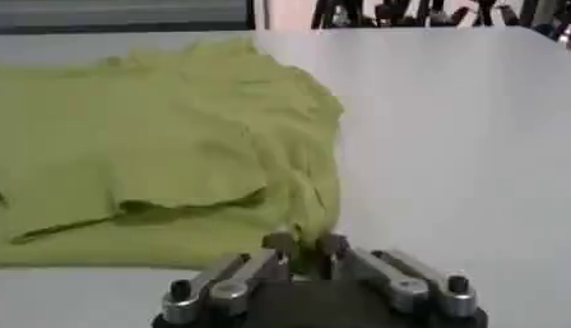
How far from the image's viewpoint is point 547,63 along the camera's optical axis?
46.5 cm

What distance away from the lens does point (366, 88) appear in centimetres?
40.9

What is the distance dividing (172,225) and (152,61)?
0.291 m

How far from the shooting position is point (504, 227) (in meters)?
0.236

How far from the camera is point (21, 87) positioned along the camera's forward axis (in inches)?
16.85

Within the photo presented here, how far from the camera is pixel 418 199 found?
0.261 metres

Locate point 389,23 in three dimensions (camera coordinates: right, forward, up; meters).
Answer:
(0.285, 1.139, 0.383)

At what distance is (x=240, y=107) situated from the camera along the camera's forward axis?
37.4cm

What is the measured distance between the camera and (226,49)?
50.4cm

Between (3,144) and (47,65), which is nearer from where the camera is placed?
(3,144)

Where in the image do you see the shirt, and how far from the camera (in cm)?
(111, 129), 34.7 cm

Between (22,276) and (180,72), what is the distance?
0.929ft

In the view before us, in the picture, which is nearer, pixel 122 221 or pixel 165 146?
pixel 122 221

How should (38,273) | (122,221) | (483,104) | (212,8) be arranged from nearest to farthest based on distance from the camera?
(38,273), (122,221), (483,104), (212,8)

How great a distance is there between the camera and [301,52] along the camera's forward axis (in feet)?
1.652

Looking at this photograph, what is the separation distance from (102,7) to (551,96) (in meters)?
0.998

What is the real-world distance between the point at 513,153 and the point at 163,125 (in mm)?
271

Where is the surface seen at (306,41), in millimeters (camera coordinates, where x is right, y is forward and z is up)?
(28, 545, 159)
